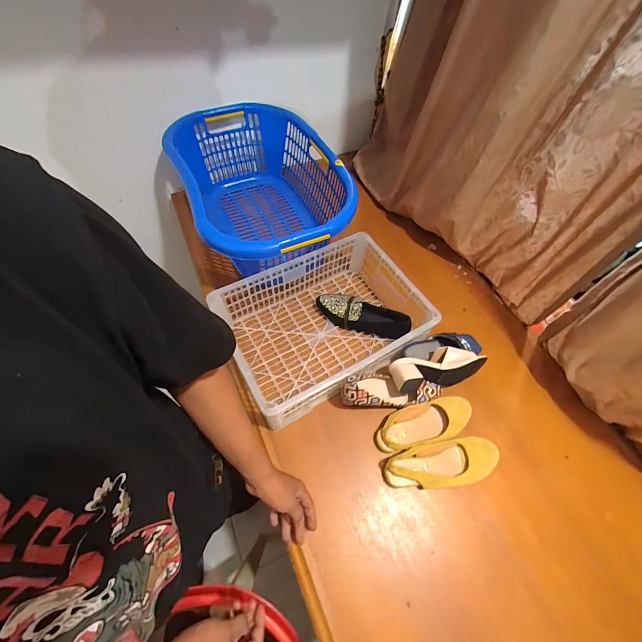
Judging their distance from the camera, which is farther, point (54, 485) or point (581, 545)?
point (581, 545)

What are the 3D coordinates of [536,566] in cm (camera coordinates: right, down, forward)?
(40.8, 46.6, 58.7)

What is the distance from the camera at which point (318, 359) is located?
2.527 feet

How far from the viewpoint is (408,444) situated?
658 mm

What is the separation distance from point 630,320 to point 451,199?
434 mm

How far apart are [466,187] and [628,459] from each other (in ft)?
2.334

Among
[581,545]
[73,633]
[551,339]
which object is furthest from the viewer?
[551,339]

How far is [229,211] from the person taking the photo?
1.067 m

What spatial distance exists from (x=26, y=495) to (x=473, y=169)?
856 mm

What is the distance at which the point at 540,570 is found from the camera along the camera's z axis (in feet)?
1.916

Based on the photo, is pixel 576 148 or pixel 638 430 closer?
pixel 576 148

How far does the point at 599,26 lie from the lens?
0.460 m

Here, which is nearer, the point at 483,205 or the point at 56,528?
the point at 56,528

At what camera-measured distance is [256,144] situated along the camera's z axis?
1.044 meters

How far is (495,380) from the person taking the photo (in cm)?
75.9

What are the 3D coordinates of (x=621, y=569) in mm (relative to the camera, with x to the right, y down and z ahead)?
(569, 470, 585)

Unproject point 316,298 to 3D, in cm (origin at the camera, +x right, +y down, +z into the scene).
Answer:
(-1.3, -6.1, 85.3)

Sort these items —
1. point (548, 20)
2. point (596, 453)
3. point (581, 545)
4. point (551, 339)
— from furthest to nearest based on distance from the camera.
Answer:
point (551, 339) → point (596, 453) → point (581, 545) → point (548, 20)

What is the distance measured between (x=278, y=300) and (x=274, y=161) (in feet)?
1.746

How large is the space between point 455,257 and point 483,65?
18.80 inches

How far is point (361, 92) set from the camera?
3.368 ft

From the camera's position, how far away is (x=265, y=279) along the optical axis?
74.5 centimetres

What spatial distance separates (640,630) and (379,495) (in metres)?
0.484
